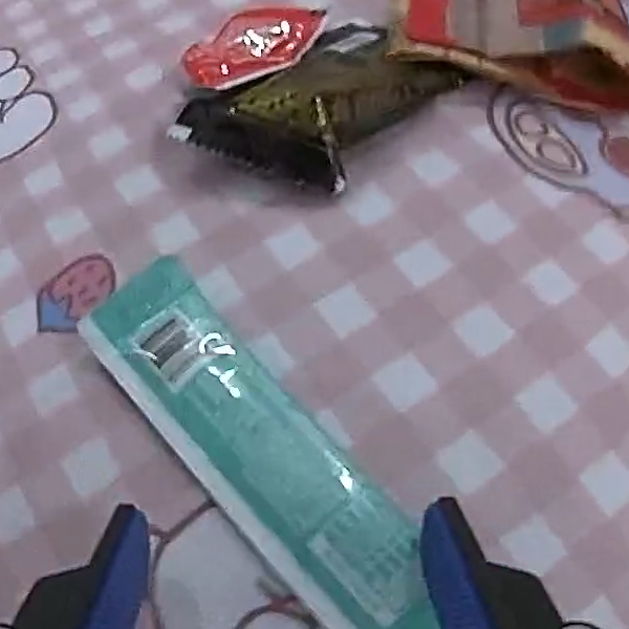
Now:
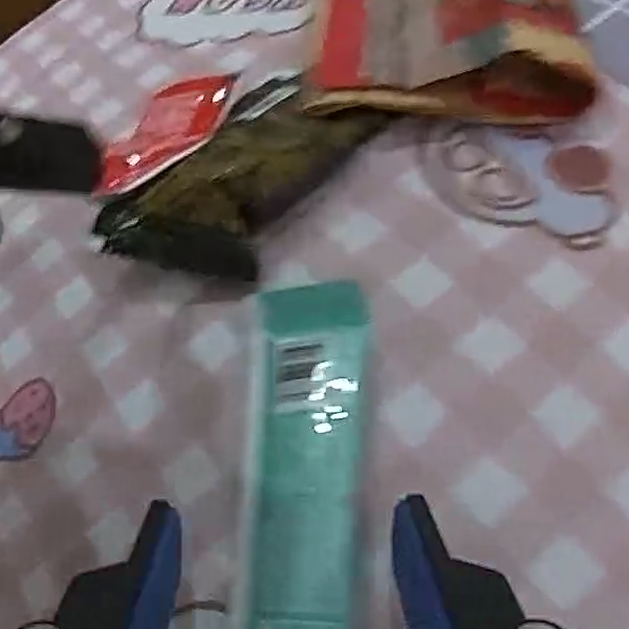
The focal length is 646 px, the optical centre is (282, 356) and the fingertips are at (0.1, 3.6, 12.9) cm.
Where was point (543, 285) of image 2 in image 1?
[594, 243]
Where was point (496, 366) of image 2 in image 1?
[553, 301]
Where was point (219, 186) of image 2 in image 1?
[316, 101]
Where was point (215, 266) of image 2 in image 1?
[301, 174]
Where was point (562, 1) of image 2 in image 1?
[621, 14]
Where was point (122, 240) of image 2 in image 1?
[203, 137]
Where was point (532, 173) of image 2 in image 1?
[585, 150]
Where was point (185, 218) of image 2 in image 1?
[279, 124]
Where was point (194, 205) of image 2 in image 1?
[291, 114]
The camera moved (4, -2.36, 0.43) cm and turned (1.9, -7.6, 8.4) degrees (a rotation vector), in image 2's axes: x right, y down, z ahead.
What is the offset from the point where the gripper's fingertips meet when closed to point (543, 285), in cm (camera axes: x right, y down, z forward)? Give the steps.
In image 1: (594, 243)
Lens distortion: too large to triangulate
Depth ≈ 15.2 cm
Right of the camera ≈ 6.6 cm
Down from the camera ≈ -1.8 cm
From the fingertips = (right, down, depth) - fingertips = (6.6, -1.8, 15.2) - (0.1, 3.6, 12.9) = (6.5, -5.4, 2.3) cm
Between the fingers? no
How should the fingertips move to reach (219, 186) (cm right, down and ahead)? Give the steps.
In image 1: (316, 101)
Lens distortion: significant, but it mostly cancels in the depth
Corrected for the turn = (316, 101) rotated by (-1.9, 7.6, -8.4) degrees = (365, 114)
Shift in x = 365 - 219 = 146 px
Pixels from centre = 365 - 282 = 83 px
Depth = (focal length × move right - pixels from centre × move ahead) / shift = (646 × 4 - 83 × 0.43) / 146 = (2584 - 35.69) / 146 = 2548.31 / 146 = 17.5 cm
Right of the camera = (x - centre x) × depth / focal length = (219 - 282) × 17.5 / 646 = -1.7 cm
Down from the camera = (y - centre y) × depth / focal length = (186 - 356) × 17.5 / 646 = -4.6 cm
From the fingertips = (right, down, depth) - fingertips = (-1.7, -4.6, 17.5) - (0.1, 3.6, 12.9) = (-1.8, -8.2, 4.6) cm
Between the fingers? no
